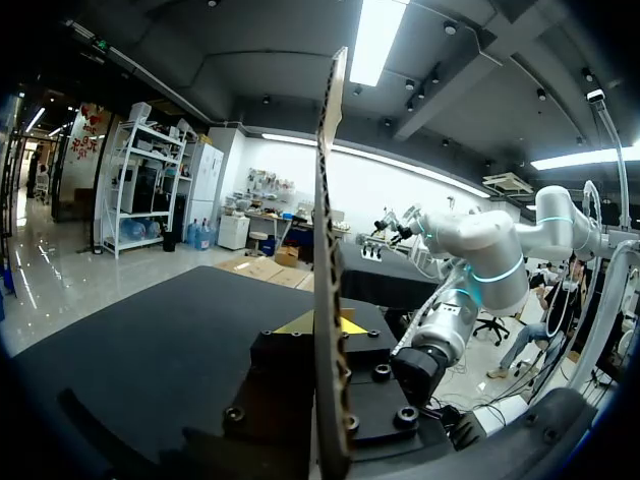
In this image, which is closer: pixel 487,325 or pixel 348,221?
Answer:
pixel 487,325
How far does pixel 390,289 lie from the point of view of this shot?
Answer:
4.0 feet
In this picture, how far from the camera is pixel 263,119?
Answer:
14.1 feet
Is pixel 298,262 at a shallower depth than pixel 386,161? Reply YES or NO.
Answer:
YES
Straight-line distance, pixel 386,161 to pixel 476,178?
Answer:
8.3 feet
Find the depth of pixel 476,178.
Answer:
14.2 feet
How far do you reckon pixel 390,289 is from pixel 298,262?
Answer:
9.3 feet
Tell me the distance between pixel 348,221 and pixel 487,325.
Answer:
12.3 feet
